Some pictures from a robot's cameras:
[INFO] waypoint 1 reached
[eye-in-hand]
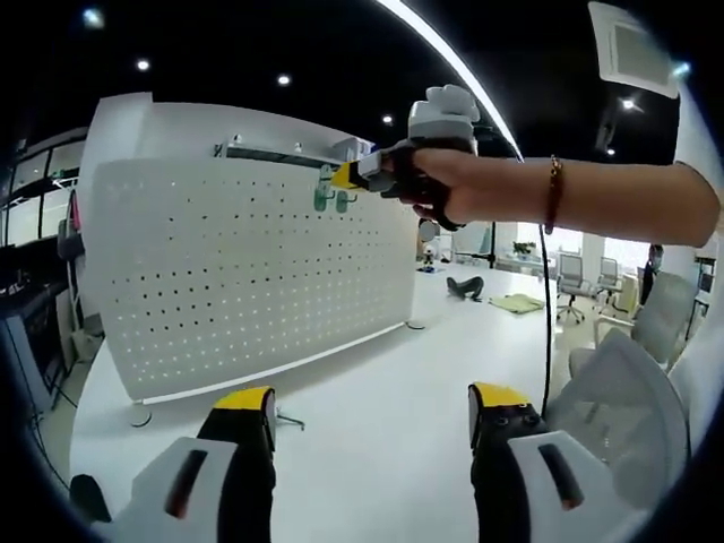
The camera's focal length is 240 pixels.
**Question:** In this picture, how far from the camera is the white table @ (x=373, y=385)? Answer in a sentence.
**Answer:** Along the camera's viewing axis, the white table @ (x=373, y=385) is 0.391m out.

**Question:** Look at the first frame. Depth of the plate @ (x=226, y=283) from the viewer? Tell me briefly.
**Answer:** The distance from the camera to the plate @ (x=226, y=283) is 0.321m.

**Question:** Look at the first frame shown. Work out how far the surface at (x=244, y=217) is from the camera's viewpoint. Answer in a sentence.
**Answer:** Judging by eye, the surface at (x=244, y=217) is 0.324m from the camera.

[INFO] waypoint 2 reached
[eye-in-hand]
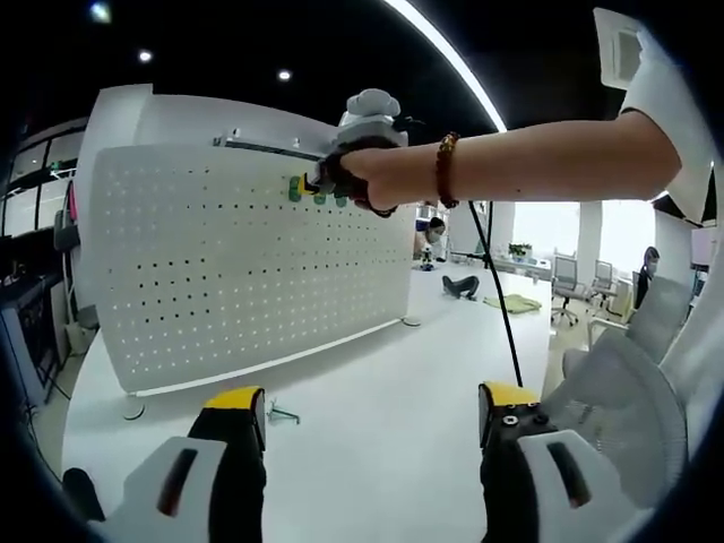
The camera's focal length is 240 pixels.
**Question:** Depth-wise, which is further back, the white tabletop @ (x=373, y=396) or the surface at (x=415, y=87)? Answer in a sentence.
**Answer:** Of the white tabletop @ (x=373, y=396) and the surface at (x=415, y=87), the one farther from the camera is the surface at (x=415, y=87).

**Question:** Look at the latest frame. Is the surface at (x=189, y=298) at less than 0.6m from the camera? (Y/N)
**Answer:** Y

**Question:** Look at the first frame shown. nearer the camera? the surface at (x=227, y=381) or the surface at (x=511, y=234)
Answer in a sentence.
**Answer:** Of the surface at (x=227, y=381) and the surface at (x=511, y=234), the camera is closer to the surface at (x=227, y=381).

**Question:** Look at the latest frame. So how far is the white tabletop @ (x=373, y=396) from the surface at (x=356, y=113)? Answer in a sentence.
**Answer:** The distance separating the white tabletop @ (x=373, y=396) and the surface at (x=356, y=113) is roughly 0.399m.

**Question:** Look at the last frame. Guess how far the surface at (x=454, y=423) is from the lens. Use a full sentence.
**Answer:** The camera's distance to the surface at (x=454, y=423) comes out to 0.282m.

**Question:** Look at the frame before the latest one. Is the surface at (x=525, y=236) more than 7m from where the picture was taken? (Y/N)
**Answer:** N

